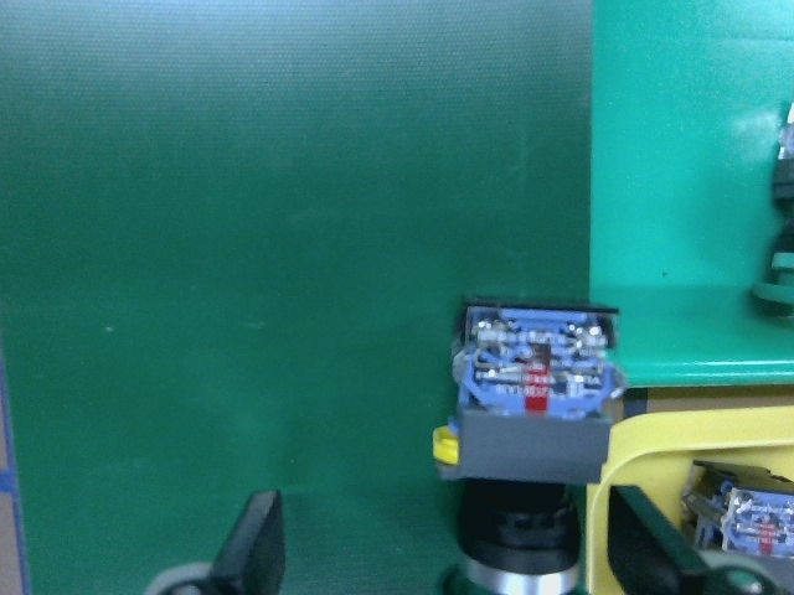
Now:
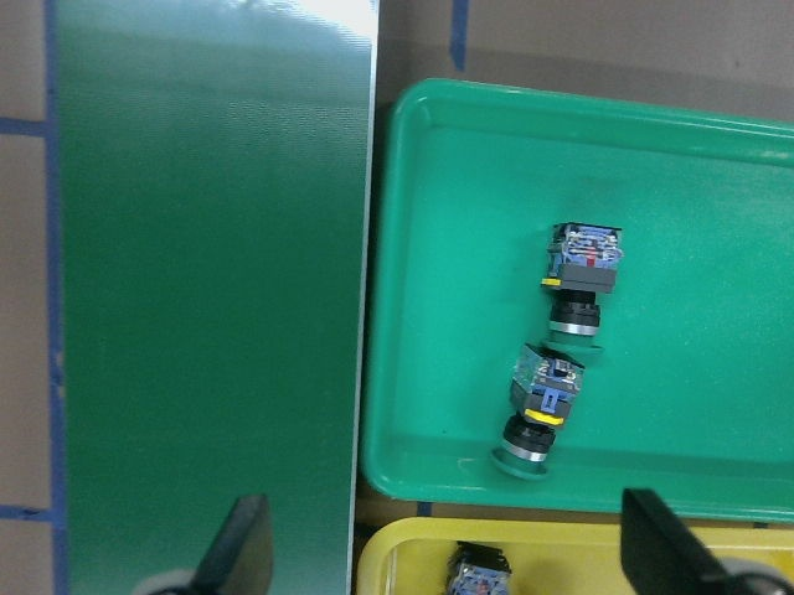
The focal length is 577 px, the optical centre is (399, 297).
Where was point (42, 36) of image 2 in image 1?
out of view
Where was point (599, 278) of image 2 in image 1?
out of view
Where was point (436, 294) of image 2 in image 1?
[639, 30]
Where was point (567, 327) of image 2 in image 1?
out of view
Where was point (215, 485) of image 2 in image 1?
[315, 352]
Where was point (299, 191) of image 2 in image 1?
out of view
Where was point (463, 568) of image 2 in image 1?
[733, 497]
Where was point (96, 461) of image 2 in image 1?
[67, 323]
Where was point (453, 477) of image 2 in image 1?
[700, 343]
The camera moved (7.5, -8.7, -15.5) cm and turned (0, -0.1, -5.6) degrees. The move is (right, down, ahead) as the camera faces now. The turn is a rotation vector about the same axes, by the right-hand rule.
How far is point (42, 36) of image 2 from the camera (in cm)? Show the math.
Match in image 1: out of view, so can't triangulate
Depth ≈ 33.5 cm
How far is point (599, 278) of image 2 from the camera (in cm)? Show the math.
Match in image 1: out of view, so can't triangulate
Depth ≈ 34.0 cm
